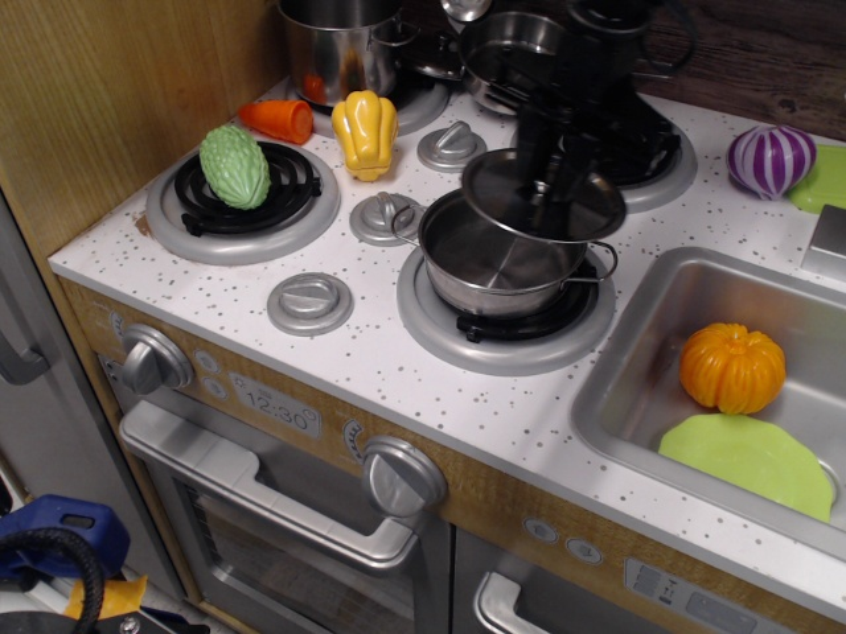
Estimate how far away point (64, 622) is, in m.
0.27
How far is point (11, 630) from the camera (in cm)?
26.6
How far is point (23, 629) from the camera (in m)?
0.27
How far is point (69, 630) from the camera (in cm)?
26.5
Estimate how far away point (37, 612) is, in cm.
27.0
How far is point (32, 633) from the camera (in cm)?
26.5
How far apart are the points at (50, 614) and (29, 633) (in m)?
0.008
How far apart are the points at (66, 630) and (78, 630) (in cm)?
0.4
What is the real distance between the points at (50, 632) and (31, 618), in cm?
0.9
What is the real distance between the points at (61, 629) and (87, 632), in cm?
0.9
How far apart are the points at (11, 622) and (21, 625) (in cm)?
0.4
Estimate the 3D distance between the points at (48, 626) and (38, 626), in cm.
0.3
